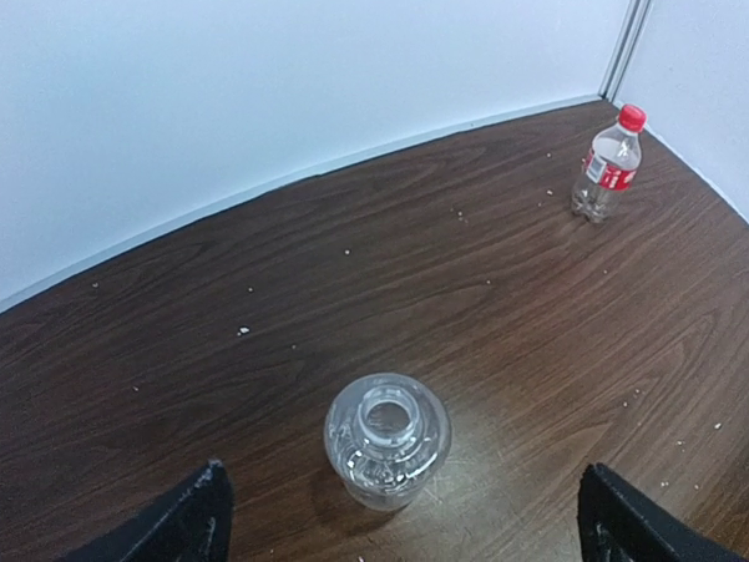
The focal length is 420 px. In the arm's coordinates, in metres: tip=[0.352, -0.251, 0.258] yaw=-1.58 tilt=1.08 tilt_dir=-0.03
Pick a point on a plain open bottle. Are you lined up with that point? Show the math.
Plain open bottle: pixel (386, 441)
Where the gripper would land if it went straight down: (391, 533)
Gap right in the picture ≈ -0.005 m
Gap up in the picture ≈ 0.036 m
Picture right, in the arm's axes = (cos(yaw), sin(yaw)) = (cos(-1.58), sin(-1.58)) = (-0.009, -1.000)
Picture up, in the arm's axes = (-sin(yaw), cos(yaw)) = (1.000, -0.009)
Move = gap right * picture right + gap up * picture up = -0.005 * (-0.009, -1.000) + 0.036 * (1.000, -0.009) = (0.036, 0.005) m
New position = tip + move = (0.352, -0.251) + (0.036, 0.005) = (0.388, -0.246) m
Length of the move = sqrt(0.036^2 + 0.005^2) = 0.036 m
Lined up (within 0.02 m)? 0.036 >= 0.02, so no
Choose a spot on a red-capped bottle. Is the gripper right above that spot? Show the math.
Red-capped bottle: pixel (607, 170)
Where the gripper would land if it went straight down: (391, 533)
Gap right in the picture ≈ 0.234 m
Gap up in the picture ≈ 0.343 m
Picture right, in the arm's axes = (cos(yaw), sin(yaw)) = (cos(-1.58), sin(-1.58)) = (-0.009, -1.000)
Picture up, in the arm's axes = (-sin(yaw), cos(yaw)) = (1.000, -0.009)
Move = gap right * picture right + gap up * picture up = 0.234 * (-0.009, -1.000) + 0.343 * (1.000, -0.009) = (0.341, -0.237) m
New position = tip + move = (0.352, -0.251) + (0.341, -0.237) = (0.693, -0.488) m
Length of the move = sqrt(0.341^2 + (-0.237)^2) = 0.415 m
Lined up (within 0.02 m)? 0.415 >= 0.02, so no
